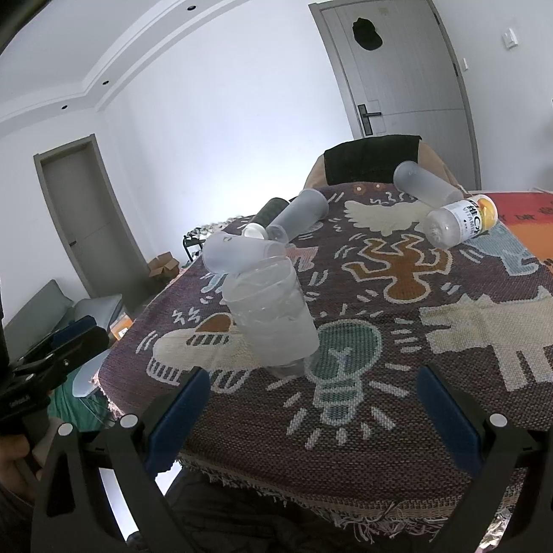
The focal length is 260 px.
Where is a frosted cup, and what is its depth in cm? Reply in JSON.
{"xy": [263, 298], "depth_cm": 19.8}
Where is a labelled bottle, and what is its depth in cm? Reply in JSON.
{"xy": [455, 223], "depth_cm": 32.8}
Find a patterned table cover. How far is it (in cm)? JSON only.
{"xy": [344, 440], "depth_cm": 17.8}
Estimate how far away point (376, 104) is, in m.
1.427
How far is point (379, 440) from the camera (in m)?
0.170
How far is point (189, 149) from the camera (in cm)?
187.0
